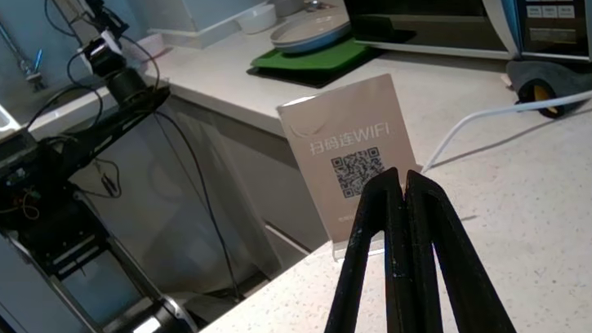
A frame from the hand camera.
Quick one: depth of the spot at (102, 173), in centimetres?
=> 142.1
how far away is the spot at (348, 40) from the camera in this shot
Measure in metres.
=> 1.059
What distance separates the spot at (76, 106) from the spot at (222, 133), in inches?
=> 14.3
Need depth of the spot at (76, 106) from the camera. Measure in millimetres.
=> 1366
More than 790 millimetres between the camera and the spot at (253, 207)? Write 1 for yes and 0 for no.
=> 1
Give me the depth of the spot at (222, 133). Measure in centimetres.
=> 131.0
